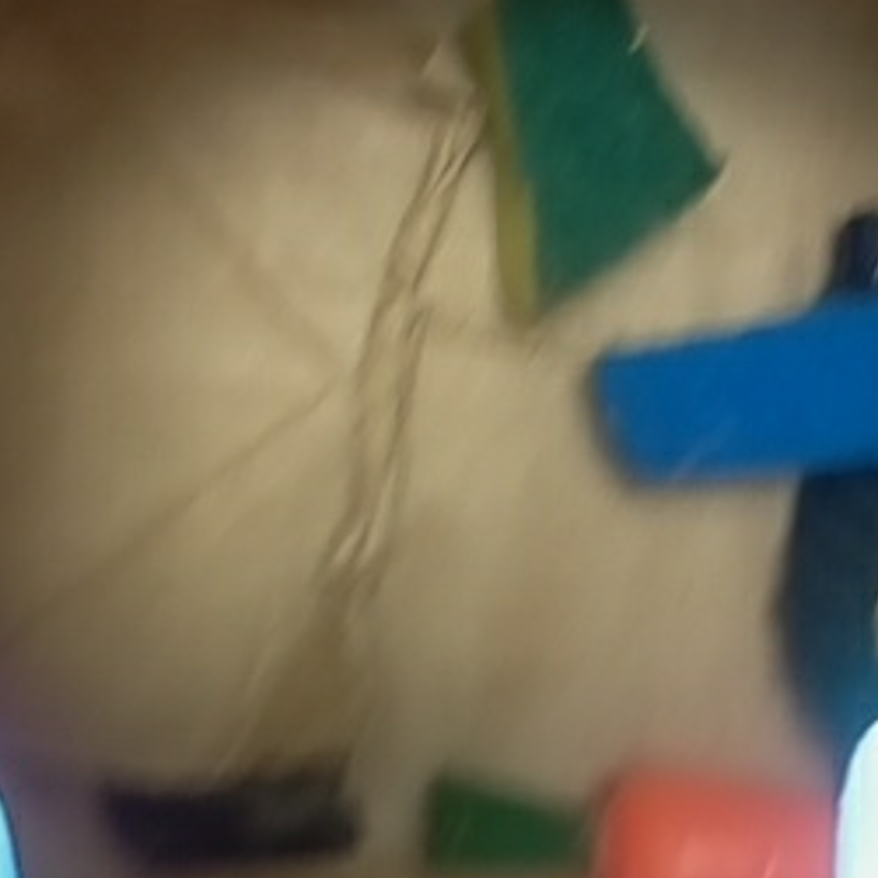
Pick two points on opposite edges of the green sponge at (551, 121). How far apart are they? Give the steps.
Physical span ≈ 5.1 cm
Edge pixels: (489, 6), (624, 256)
Apparent span = sqrt((624 - 489)^2 + (256 - 6)^2) = 284 px
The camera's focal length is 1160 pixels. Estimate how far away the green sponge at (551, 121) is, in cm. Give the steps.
Distance = focal length * physical span / apparent span = 1160 * 5.1 / 284 = 20.8 cm
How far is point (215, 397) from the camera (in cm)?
22.2
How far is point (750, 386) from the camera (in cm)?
20.7
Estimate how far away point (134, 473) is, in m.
0.220
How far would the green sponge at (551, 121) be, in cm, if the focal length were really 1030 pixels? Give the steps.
Distance = focal length * physical span / apparent span = 1030 * 5.1 / 284 = 18.5 cm
